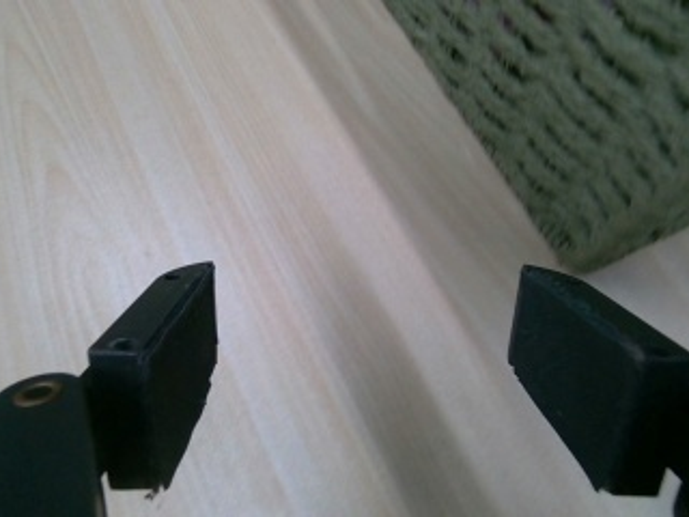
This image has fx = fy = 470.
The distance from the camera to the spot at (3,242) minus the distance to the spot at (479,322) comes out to 2.7 centimeters.
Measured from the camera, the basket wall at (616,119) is 11.3 centimeters away.
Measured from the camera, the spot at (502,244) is 17.1 centimeters away.
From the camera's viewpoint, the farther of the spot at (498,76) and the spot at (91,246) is the spot at (91,246).
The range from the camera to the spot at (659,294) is 16.1 centimeters.
